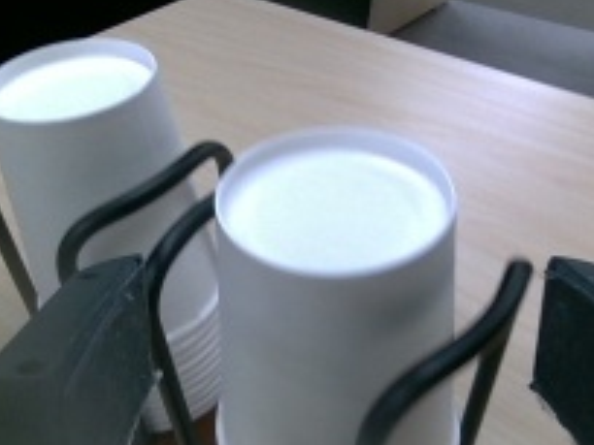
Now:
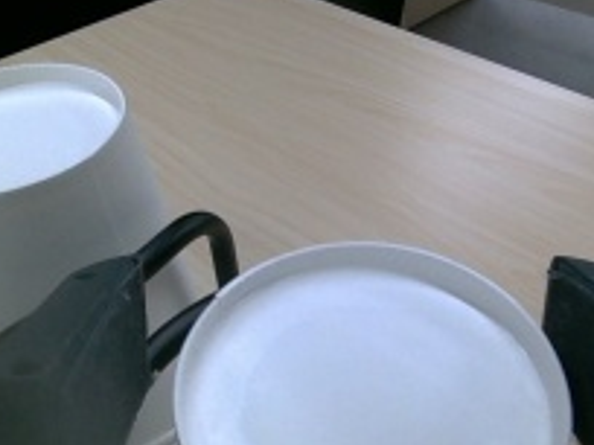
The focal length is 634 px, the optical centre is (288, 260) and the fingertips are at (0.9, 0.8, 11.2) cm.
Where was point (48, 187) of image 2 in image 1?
[103, 115]
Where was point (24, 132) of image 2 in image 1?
[82, 83]
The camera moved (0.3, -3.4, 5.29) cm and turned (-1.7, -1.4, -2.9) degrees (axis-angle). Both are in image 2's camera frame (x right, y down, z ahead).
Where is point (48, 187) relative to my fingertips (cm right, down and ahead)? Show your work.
Same point in image 1: (103, 115)
Lens distortion: small
With the camera's turn undone = (103, 115) rotated by (1.7, 1.4, 2.9) degrees = (126, 87)
Shift in y = 87 - 187 = -100 px
Pixels from centre = 87 - 260 = -173 px
Depth = (focal length * move down - pixels from centre * move ahead) / shift = (634 * (-3.4) - (-173) * 5.29) / (-100) = (-2155.6 - (-915.17)) / (-100) = -1240.43 / (-100) = 12.4 cm
Right of the camera = (x - centre x) * depth / focal length = (48 - 288) * 12.4 / 634 = -4.7 cm
Down from the camera = (y - centre y) * depth / focal length = (187 - 260) * 12.4 / 634 = -1.4 cm
From the fingertips = (right, down, depth) - fingertips = (-4.7, -1.4, 12.4) - (0.9, 0.8, 11.2) = (-5.6, -2.2, 1.2) cm
Would the fingertips close on that exact spot? no
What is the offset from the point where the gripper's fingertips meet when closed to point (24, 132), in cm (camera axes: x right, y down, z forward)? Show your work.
Same point in image 1: (82, 83)
Lens distortion: small
With the camera's turn undone = (82, 83) rotated by (1.7, 1.4, 2.9) degrees = (107, 54)
Shift in x = 107 - 24 = 83 px
Pixels from centre = 107 - 288 = -181 px
Depth = (focal length * move right - pixels from centre * move ahead) / shift = (634 * 0.3 - (-181) * 5.29) / 83 = (190.2 - (-957.49)) / 83 = 1147.69 / 83 = 13.8 cm
Right of the camera = (x - centre x) * depth / focal length = (24 - 288) * 13.8 / 634 = -5.7 cm
Down from the camera = (y - centre y) * depth / focal length = (132 - 260) * 13.8 / 634 = -2.8 cm
From the fingertips = (right, down, depth) - fingertips = (-5.7, -2.8, 13.8) - (0.9, 0.8, 11.2) = (-6.6, -3.6, 2.6) cm
Would the fingertips close on that exact spot? no
